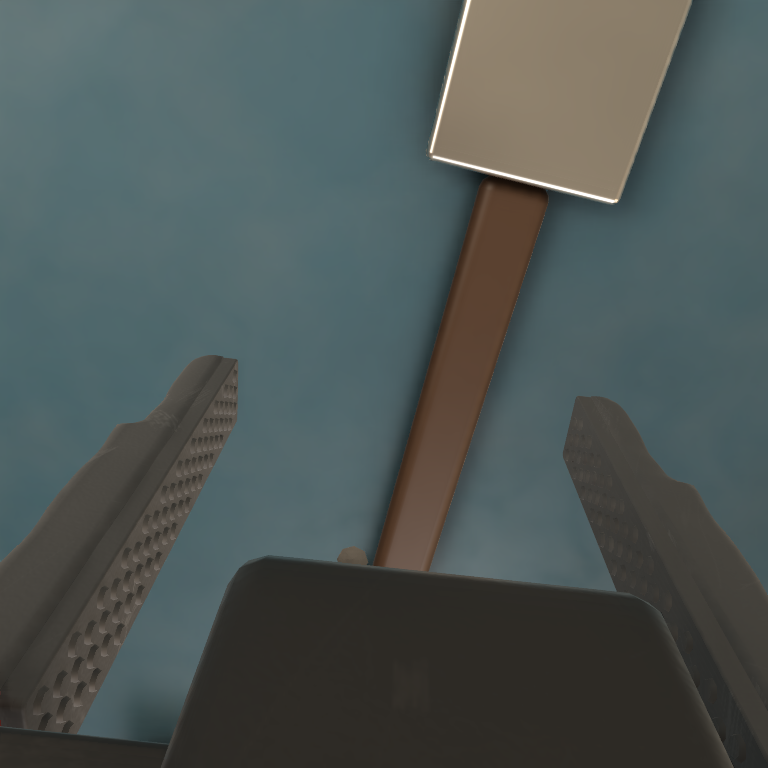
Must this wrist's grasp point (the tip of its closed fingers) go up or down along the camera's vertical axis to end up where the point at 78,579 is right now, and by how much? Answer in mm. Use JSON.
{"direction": "down", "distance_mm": 20}

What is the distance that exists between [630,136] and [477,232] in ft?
0.194

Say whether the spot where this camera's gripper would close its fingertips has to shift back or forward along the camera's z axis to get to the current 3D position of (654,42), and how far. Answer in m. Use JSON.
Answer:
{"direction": "forward", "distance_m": 0.051}

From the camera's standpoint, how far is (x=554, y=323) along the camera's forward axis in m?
0.275

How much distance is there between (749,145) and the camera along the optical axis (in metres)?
0.245

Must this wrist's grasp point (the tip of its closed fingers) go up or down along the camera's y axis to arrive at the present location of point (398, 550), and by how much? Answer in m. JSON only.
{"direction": "down", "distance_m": 0.069}

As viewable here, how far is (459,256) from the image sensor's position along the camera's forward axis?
259 mm

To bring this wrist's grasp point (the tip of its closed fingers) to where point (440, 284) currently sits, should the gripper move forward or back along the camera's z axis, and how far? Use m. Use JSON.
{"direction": "forward", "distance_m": 0.101}

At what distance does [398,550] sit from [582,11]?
0.719 ft

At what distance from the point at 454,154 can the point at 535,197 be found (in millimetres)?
34

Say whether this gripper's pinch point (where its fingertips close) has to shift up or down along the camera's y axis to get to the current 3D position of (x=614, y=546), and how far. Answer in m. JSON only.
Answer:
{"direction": "down", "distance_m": 0.024}

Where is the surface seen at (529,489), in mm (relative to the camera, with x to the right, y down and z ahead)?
(64, 47, 306)

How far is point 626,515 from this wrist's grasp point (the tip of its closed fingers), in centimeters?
6.1

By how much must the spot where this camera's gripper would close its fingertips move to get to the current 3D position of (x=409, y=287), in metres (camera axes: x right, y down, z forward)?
(0.005, -0.044, 0.102)

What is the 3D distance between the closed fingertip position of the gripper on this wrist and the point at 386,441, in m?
0.132

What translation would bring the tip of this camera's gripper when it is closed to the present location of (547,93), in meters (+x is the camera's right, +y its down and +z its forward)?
(0.049, -0.101, 0.058)

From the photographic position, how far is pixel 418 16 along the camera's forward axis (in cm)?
23.3

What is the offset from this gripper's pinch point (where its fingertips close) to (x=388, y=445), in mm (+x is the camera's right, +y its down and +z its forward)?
(-3, 21, 131)

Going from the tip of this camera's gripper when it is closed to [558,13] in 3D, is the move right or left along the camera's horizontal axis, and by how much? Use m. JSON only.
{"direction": "right", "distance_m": 0.050}

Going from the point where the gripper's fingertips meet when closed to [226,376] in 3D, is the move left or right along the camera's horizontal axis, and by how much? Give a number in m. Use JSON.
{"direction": "left", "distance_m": 0.040}
